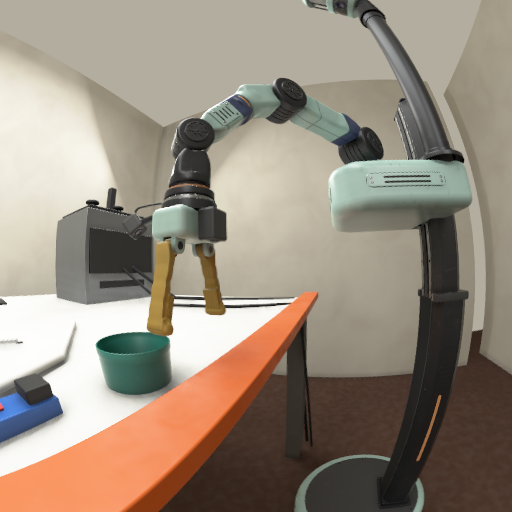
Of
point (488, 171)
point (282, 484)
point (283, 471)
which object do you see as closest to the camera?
point (282, 484)

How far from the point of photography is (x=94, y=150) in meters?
1.528

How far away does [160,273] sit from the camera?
21.8 centimetres

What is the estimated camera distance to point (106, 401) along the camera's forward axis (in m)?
0.157

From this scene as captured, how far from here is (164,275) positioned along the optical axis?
216 mm

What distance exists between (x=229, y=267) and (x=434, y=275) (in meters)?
1.731

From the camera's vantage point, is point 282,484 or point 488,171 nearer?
point 282,484

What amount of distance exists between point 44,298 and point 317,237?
5.972 ft

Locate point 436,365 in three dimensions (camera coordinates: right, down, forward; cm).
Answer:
(36.5, 22.2, 32.7)

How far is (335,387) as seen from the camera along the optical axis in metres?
1.468

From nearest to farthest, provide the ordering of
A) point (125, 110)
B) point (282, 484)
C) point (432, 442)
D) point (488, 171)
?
1. point (432, 442)
2. point (282, 484)
3. point (488, 171)
4. point (125, 110)

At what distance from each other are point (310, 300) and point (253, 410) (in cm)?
105.1

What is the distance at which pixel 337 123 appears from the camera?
38.2cm

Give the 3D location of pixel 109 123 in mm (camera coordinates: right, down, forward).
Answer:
(-1402, -1268, 1634)

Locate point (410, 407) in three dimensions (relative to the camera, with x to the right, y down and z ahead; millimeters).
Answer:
(377, 369, 385)

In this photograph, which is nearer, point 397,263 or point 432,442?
point 432,442

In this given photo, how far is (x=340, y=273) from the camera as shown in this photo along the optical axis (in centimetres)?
167.5

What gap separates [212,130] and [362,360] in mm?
1876

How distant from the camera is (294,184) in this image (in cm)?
182.4

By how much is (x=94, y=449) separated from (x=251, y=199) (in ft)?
6.452

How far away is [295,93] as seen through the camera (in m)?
0.325

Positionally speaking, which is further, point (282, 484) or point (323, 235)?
point (323, 235)

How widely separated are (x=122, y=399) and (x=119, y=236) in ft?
2.856
